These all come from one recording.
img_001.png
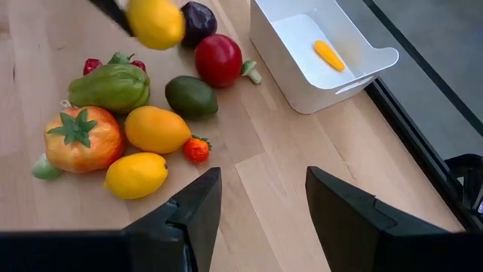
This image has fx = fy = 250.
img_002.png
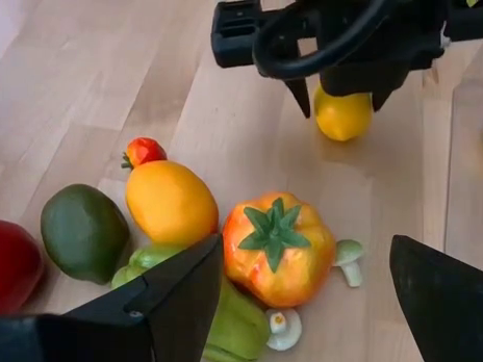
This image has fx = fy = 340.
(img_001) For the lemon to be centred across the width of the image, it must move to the right.
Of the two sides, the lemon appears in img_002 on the right.
